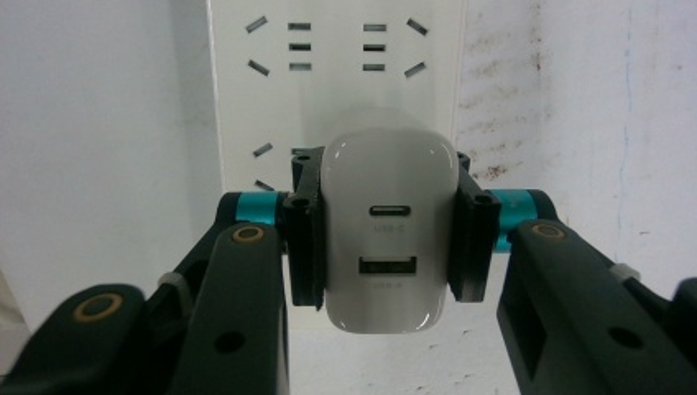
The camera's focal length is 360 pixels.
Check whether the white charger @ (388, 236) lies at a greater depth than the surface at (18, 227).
No
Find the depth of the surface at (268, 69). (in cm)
12.3
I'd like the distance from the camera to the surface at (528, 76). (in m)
0.153
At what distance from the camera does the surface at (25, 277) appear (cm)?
17.5
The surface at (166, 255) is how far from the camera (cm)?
17.3
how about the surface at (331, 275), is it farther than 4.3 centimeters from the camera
Yes
